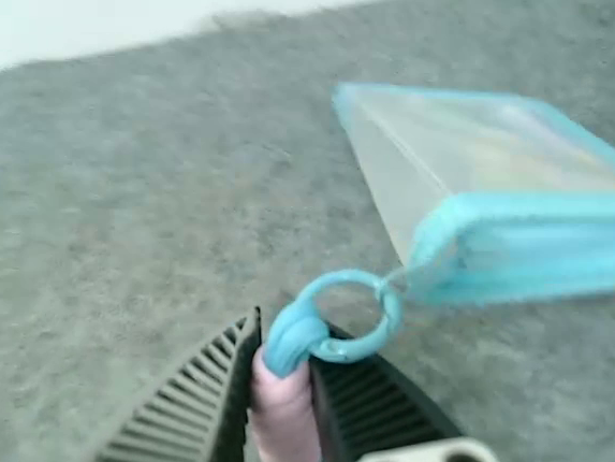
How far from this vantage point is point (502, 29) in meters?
0.295

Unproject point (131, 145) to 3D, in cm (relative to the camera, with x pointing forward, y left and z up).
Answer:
(26.7, 9.6, 4.6)

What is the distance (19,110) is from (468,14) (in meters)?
0.284

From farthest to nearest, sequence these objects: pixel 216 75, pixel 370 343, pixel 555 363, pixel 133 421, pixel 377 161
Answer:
pixel 216 75
pixel 377 161
pixel 555 363
pixel 370 343
pixel 133 421

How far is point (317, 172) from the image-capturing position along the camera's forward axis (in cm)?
23.8

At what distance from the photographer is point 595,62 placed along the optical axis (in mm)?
256

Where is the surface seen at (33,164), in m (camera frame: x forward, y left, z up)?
(0.267, 0.148, 0.036)

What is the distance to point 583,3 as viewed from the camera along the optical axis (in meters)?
0.284

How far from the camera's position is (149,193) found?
24.4 cm

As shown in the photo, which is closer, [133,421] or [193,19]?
[133,421]

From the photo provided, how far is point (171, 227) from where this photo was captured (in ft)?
0.754

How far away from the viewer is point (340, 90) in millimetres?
278

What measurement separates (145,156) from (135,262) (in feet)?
0.222

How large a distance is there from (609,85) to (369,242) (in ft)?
0.503

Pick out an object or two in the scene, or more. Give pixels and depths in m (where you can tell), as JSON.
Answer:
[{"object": "blue ring", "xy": [352, 350]}, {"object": "pouch", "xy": [481, 164]}, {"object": "blue strap", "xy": [289, 329], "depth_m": 0.113}]

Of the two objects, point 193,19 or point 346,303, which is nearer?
point 346,303

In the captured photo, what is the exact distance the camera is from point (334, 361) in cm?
10.8

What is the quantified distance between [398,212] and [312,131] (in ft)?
0.235
